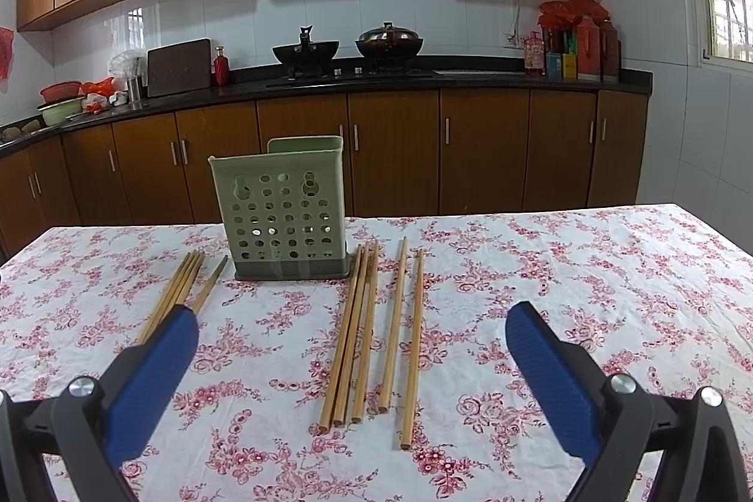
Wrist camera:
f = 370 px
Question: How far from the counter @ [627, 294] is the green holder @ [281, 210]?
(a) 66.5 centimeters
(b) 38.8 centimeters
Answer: b

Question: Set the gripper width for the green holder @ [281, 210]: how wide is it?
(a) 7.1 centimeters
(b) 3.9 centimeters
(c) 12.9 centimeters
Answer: c

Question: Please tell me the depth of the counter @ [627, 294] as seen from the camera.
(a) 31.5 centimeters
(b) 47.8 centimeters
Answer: a

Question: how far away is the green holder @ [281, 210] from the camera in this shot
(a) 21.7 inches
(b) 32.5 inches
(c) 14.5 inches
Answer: c

